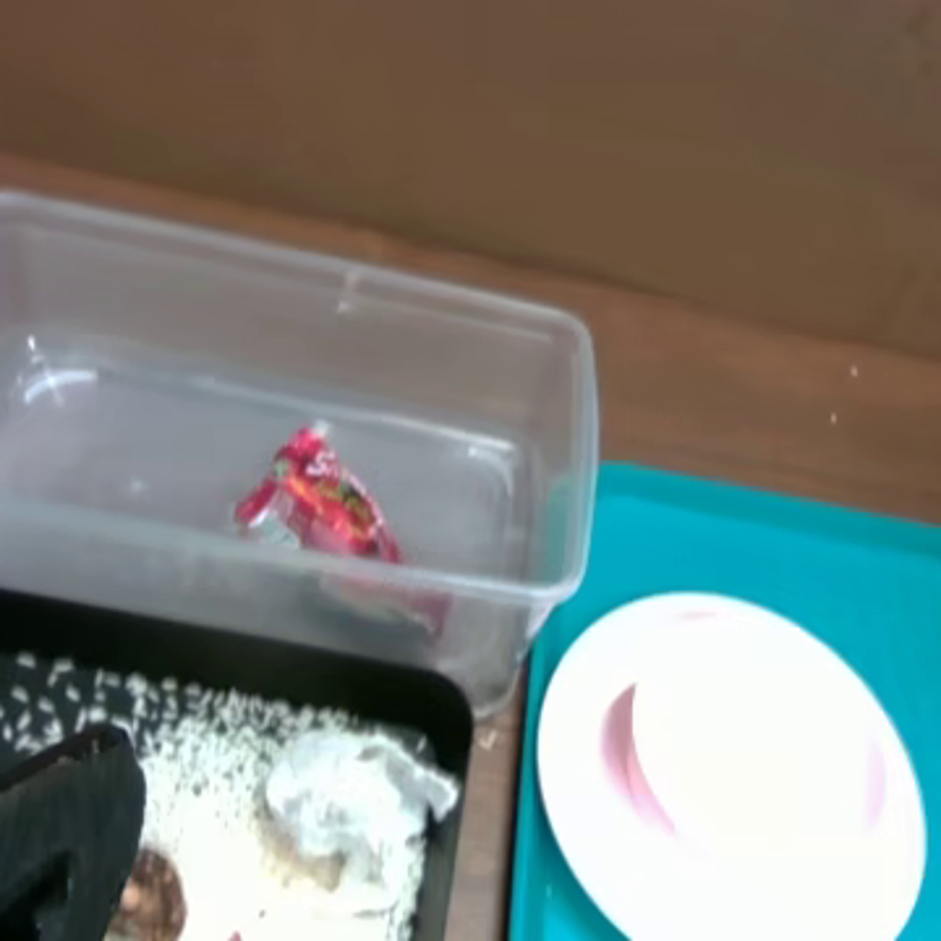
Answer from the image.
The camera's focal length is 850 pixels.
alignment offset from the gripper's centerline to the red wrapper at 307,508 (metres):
left by 0.123, down by 0.133
